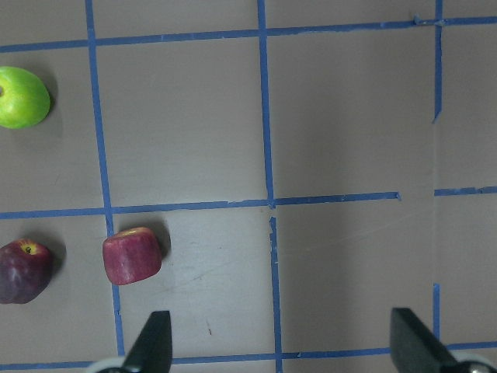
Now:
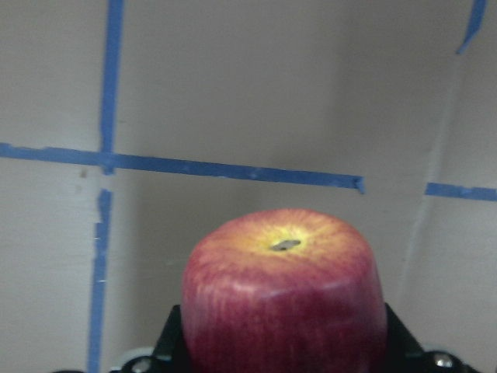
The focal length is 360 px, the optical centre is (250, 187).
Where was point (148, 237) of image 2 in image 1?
[294, 237]
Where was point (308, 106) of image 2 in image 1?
[363, 162]
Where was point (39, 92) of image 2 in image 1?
[240, 177]
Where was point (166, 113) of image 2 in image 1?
[296, 176]
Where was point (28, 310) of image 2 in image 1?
[240, 282]
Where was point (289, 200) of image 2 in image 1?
[361, 209]
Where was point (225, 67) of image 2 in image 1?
[320, 151]
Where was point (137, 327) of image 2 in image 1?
[293, 286]
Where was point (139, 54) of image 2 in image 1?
[281, 153]
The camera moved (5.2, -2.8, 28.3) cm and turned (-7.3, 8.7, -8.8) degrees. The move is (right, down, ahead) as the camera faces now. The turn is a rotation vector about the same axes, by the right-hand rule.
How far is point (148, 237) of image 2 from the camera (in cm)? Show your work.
Same point in image 1: (294, 237)
Lens distortion: small
With the camera's turn undone = (294, 237) rotated by (7.3, -8.7, 8.8) degrees = (235, 193)
Disparity in x = 235 − 148 = 87 px
Pixels from centre = 235 − 250 = -15 px
Depth = (focal length × move right − pixels from centre × move ahead) ÷ disparity = (360 × 5.2 − (-15) × 28.3) ÷ 87 = (1872 − (-424.5)) ÷ 87 = 2296.5 ÷ 87 = 26.4 cm
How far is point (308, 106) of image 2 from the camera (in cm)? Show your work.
Same point in image 1: (363, 162)
Lens distortion: small
With the camera's turn undone = (363, 162) rotated by (7.3, -8.7, 8.8) degrees = (312, 130)
Disparity in y = 130 − 106 = 24 px
Pixels from centre = 130 − 187 = -57 px
Depth = (focal length × move down − pixels from centre × move ahead) ÷ disparity = (360 × (-2.8) − (-57) × 28.3) ÷ 24 = (-1008 − (-1613.1)) ÷ 24 = 605.1 ÷ 24 = 25.2 cm
